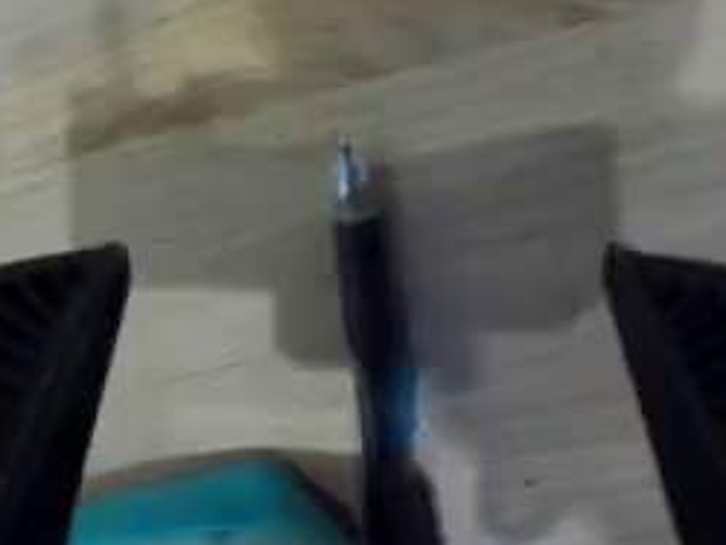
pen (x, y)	(363, 310)
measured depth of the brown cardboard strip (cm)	not found
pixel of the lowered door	not in the image
